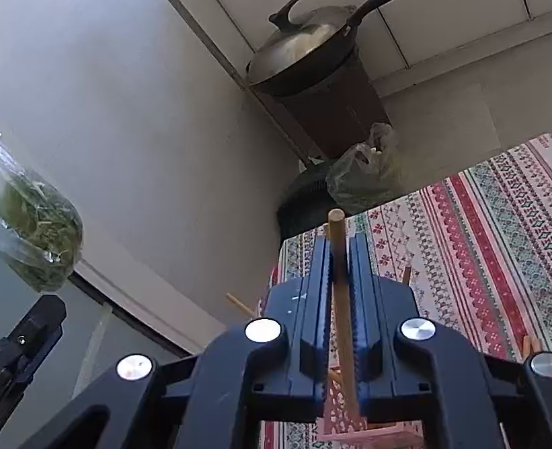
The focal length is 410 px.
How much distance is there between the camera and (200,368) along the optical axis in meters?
0.076

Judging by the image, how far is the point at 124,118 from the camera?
2.421 ft

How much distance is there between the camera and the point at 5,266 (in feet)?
1.338

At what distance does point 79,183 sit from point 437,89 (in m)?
1.001

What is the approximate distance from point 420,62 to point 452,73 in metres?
0.109

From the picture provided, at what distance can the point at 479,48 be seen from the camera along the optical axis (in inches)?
40.12

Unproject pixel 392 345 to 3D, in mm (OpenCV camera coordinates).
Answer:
(23, 25, 80)

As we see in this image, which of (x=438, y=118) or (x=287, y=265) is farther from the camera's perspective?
(x=438, y=118)

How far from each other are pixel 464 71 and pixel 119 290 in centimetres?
109.9

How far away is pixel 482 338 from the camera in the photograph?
0.382 metres

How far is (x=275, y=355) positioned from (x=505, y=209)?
46.2 cm

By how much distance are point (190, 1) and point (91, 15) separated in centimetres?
36.9

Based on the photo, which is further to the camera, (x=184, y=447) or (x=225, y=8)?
(x=225, y=8)

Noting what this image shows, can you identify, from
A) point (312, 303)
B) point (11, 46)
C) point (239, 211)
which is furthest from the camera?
point (239, 211)

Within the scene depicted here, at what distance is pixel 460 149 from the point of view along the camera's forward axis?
0.923 m

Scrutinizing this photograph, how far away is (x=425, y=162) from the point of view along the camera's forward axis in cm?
97.4

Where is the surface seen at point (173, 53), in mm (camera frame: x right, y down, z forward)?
(-250, -386, 892)

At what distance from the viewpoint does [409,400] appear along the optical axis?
6.9 centimetres

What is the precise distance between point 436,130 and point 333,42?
385mm

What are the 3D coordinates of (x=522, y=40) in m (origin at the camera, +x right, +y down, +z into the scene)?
(0.710, -0.517, 0.961)

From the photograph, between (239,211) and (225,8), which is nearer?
(239,211)

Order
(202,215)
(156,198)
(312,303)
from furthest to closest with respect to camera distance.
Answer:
(202,215), (156,198), (312,303)

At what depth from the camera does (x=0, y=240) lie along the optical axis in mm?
274
